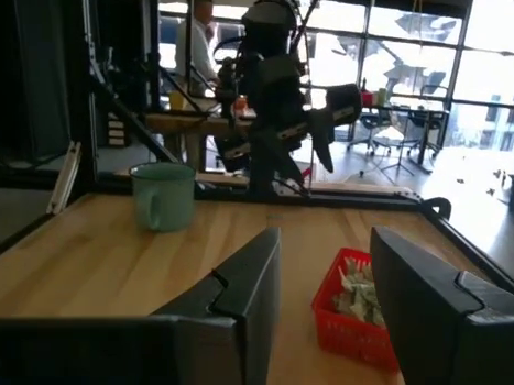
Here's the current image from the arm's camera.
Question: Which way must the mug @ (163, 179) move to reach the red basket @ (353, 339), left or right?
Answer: right

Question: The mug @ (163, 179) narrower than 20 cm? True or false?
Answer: true

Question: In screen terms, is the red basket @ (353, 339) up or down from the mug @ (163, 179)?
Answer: down

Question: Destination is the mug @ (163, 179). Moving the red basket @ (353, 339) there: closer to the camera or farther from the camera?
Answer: farther

